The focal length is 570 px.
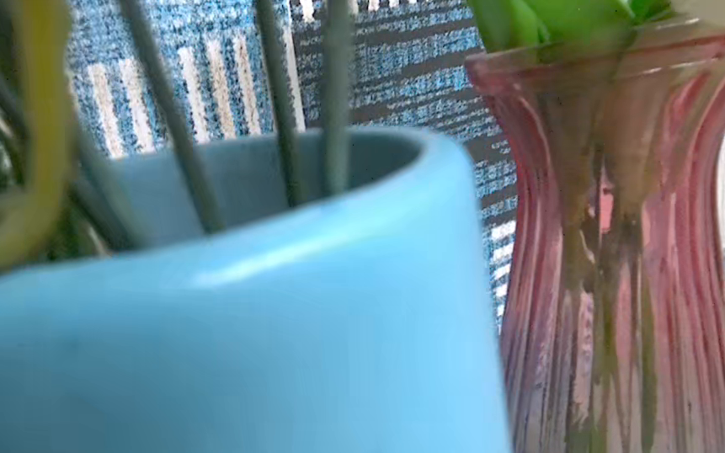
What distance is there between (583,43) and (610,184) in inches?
1.85

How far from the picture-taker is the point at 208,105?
11.18 inches

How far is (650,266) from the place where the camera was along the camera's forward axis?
0.215 meters

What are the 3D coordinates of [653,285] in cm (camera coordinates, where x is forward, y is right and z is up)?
(21.6, 9.8, -2.1)

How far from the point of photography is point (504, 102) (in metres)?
0.206

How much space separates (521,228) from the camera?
235mm

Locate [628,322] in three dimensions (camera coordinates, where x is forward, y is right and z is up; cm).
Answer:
(21.7, 9.2, -3.4)

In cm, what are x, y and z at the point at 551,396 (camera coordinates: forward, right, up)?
(22.6, 7.1, -6.2)

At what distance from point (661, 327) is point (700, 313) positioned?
0.049ft

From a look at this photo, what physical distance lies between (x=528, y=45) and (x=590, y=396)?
0.388 ft

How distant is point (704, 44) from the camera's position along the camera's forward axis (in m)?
0.185

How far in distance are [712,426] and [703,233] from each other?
6.8 centimetres

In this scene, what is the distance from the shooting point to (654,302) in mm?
218

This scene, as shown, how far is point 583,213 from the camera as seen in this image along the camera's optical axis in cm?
21.3

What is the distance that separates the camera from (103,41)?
25.0 centimetres

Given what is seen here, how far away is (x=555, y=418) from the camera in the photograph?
8.91 inches
